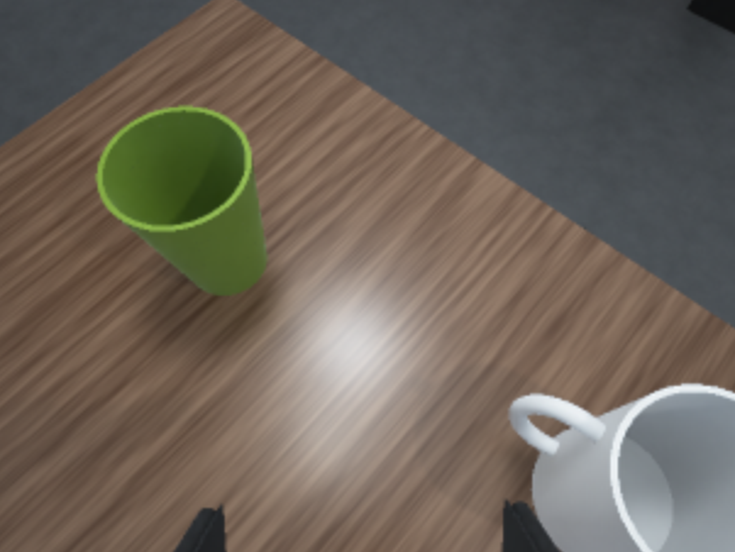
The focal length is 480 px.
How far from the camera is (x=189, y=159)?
12.30 inches

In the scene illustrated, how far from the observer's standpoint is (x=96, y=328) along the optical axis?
0.332 metres

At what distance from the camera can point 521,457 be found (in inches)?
11.33

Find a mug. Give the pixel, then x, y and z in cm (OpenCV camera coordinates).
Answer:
(680,494), at (18.6, 13.1, 26.5)

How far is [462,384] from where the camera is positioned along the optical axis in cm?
31.1

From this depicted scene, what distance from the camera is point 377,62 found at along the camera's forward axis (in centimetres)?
143.2

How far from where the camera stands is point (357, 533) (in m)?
0.268

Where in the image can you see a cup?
(186, 186)

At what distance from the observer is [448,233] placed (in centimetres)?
36.7

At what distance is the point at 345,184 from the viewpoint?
15.30 inches
